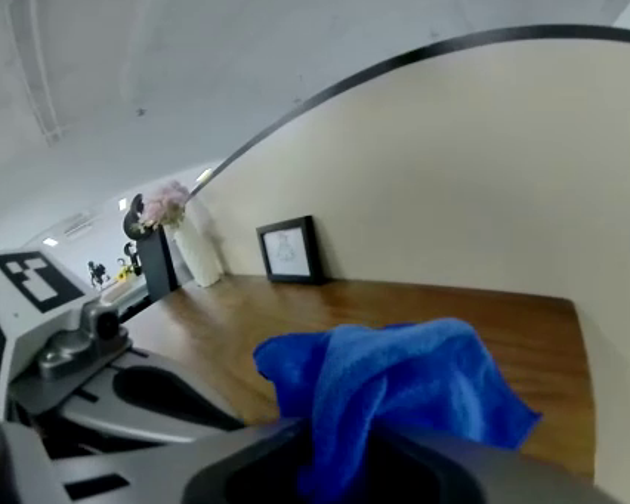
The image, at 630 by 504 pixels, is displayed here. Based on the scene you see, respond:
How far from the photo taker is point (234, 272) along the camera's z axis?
2.220 feet

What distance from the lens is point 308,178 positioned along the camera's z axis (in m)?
0.349

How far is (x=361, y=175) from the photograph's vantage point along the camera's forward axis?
0.287 m

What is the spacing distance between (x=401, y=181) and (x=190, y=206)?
0.695 meters

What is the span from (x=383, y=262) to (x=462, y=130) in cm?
19.0

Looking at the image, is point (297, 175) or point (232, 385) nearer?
point (232, 385)

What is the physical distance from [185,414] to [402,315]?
0.726 feet

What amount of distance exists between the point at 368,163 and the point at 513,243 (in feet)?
0.627

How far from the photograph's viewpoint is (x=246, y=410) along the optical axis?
169mm

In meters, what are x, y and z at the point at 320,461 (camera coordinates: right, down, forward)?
(0.000, 0.087, 0.068)

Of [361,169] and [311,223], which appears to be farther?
[311,223]

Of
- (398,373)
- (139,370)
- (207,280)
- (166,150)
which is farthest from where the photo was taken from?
(166,150)

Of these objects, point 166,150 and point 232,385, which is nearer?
point 232,385

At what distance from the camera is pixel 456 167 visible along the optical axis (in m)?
0.206

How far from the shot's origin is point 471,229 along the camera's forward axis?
214mm

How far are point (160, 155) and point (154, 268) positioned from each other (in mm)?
3856

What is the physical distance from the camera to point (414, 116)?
217 mm

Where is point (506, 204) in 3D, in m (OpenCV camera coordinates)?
(0.188, -0.058, 0.180)

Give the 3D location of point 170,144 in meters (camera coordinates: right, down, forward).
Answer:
(-2.606, -2.041, 3.720)

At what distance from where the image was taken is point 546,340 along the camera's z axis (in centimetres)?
12.1

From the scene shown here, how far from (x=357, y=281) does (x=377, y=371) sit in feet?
0.892

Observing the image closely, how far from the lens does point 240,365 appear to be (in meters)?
0.237

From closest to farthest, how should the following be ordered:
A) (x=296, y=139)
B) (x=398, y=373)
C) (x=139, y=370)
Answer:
(x=398, y=373) < (x=139, y=370) < (x=296, y=139)
